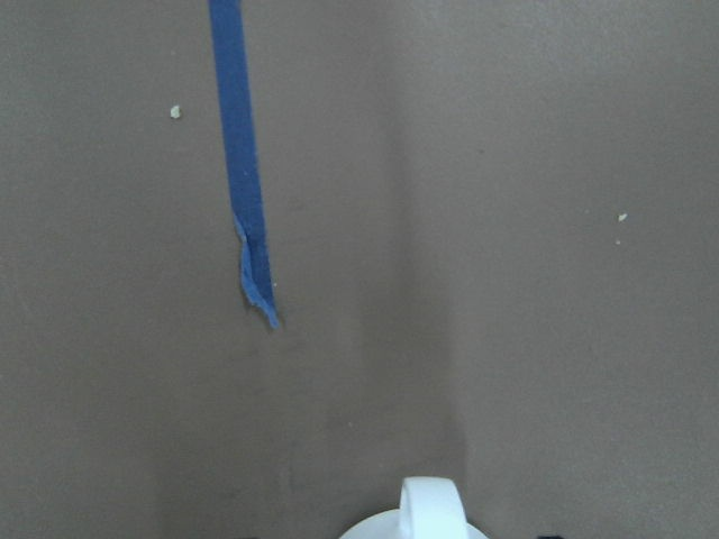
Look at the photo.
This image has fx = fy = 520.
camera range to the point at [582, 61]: 6.5 in.
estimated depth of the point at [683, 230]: 6.7 in.
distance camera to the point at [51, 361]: 6.6 in.
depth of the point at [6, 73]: 6.4 in.
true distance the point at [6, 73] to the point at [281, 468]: 6.0 in.
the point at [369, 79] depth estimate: 6.5 in.
